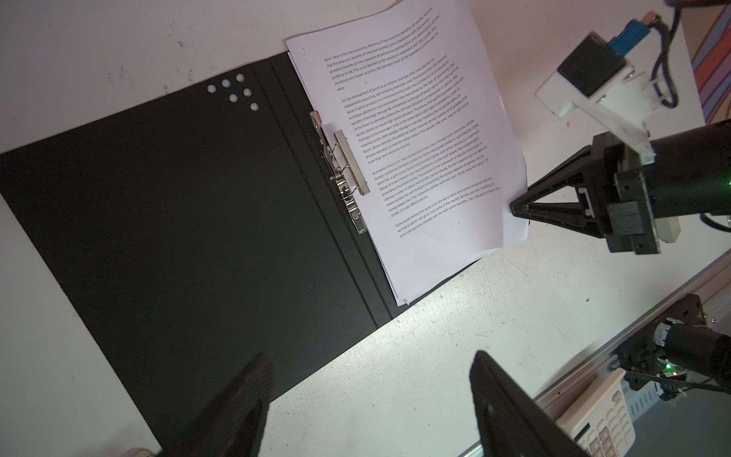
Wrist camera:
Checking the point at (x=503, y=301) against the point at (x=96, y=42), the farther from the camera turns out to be the point at (x=503, y=301).
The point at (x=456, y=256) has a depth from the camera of 329mm.
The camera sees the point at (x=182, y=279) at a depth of 251mm.
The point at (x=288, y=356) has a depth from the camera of 276mm.
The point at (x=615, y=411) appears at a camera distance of 368mm.
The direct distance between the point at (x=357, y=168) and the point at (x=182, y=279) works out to 204mm.
